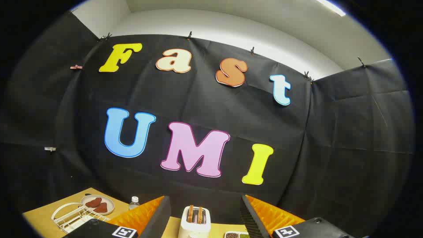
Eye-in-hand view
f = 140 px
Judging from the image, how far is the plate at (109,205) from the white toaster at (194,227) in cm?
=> about 49 centimetres
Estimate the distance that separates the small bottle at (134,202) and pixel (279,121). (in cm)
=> about 97 centimetres
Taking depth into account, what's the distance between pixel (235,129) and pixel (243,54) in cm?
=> about 62 centimetres
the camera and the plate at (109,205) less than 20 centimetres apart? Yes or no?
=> no
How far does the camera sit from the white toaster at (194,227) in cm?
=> about 38 centimetres
